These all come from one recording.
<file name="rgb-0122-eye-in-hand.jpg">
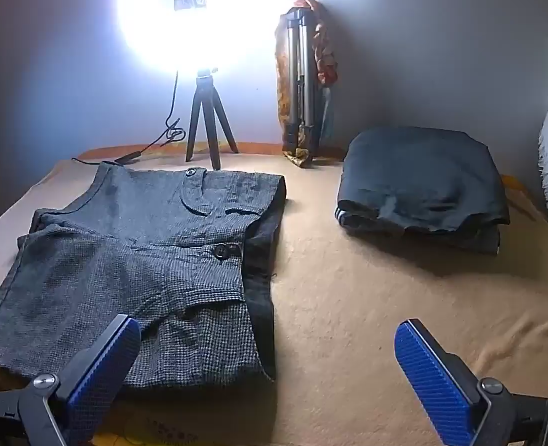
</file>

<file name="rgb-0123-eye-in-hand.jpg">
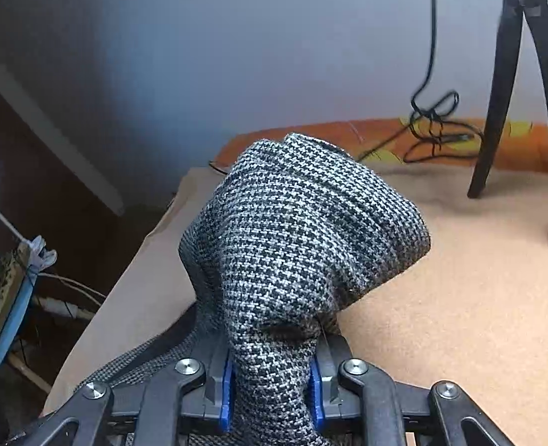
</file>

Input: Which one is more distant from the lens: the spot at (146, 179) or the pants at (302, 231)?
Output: spot at (146, 179)
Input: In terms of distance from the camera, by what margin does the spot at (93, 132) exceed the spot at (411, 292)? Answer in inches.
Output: 29.5
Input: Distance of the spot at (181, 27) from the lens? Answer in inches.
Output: 14.7
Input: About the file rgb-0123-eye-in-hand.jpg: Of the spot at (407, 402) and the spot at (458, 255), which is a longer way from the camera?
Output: spot at (458, 255)
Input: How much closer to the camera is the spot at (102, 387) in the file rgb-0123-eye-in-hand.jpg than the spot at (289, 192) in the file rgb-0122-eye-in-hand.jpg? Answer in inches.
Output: 17.1
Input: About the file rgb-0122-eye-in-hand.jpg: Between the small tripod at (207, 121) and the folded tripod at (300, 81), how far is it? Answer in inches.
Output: 7.4
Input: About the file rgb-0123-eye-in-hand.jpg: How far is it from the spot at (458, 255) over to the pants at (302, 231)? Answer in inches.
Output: 6.6
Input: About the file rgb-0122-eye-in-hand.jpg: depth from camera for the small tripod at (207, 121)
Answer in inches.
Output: 21.4
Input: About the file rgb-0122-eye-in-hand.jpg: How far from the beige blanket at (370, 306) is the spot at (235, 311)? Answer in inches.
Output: 5.9
